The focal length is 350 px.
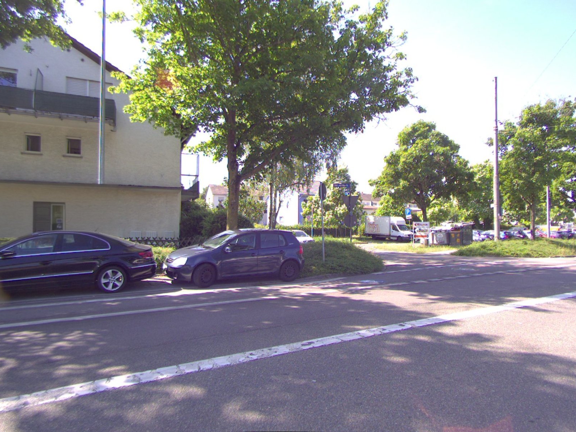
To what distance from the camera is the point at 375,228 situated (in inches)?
1871

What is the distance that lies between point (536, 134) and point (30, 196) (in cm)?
3011

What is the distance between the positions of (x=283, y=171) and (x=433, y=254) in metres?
9.10

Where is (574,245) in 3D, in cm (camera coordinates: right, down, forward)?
(1788, 179, 2246)

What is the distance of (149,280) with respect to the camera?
9.53 m

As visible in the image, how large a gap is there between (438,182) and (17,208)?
29.9m

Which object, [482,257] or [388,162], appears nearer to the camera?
[482,257]

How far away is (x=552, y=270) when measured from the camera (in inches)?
455

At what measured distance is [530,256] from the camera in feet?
58.2

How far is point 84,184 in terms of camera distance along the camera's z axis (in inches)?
626

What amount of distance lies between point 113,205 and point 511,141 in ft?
77.6

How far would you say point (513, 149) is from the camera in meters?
22.8

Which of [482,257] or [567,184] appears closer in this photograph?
[482,257]

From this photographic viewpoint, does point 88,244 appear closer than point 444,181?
Yes

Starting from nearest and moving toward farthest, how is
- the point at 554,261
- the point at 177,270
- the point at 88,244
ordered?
the point at 88,244, the point at 177,270, the point at 554,261

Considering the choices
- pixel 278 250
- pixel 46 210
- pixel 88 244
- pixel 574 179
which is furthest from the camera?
pixel 574 179

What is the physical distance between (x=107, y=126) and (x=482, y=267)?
17.1 meters

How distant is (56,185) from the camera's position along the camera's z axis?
1609 cm

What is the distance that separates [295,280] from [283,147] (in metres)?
4.52

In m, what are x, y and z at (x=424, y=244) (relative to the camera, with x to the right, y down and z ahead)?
(9.86, 1.98, 25.78)

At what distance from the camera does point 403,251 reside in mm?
21349

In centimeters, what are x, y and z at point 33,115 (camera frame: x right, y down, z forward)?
(-1083, -412, 1490)

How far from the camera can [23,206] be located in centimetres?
1570
